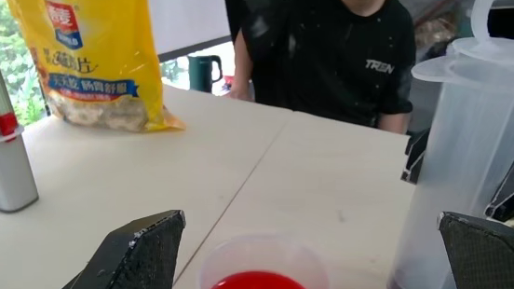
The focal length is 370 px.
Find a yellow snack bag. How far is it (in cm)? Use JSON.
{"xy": [84, 20], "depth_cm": 48.7}
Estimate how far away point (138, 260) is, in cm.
7.2
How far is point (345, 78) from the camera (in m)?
1.024
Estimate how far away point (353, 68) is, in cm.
101.5
